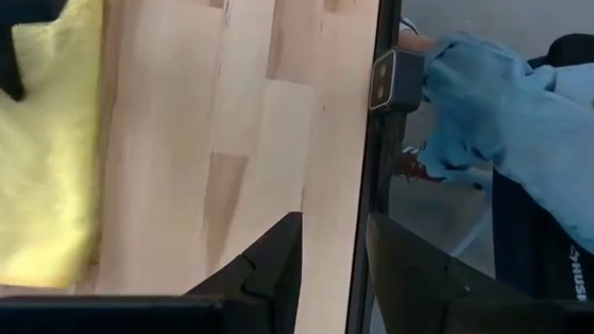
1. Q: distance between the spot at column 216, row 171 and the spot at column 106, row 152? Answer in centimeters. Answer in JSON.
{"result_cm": 9.0}
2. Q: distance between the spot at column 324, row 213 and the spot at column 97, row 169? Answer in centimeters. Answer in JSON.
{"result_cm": 19.4}
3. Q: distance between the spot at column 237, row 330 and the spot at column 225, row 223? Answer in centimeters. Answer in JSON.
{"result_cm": 26.8}
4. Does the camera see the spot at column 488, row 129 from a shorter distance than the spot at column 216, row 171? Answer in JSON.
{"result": false}
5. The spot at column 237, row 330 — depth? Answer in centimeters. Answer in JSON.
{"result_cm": 3.6}
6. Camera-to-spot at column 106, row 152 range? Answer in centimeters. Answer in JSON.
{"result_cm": 28.8}
